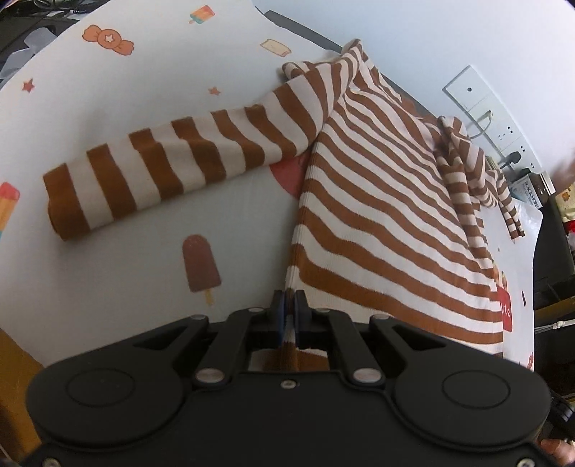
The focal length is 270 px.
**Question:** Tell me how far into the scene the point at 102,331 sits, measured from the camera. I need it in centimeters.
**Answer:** 11.7 cm.

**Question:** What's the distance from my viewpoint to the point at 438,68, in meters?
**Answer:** 0.420 m.

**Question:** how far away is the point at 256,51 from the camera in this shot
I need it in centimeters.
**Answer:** 27.7 cm.

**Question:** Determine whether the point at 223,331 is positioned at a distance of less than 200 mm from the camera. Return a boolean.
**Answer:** True

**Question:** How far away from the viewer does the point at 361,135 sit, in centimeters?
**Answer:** 28.5 cm.

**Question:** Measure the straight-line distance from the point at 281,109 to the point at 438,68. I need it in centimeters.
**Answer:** 44.1 cm.

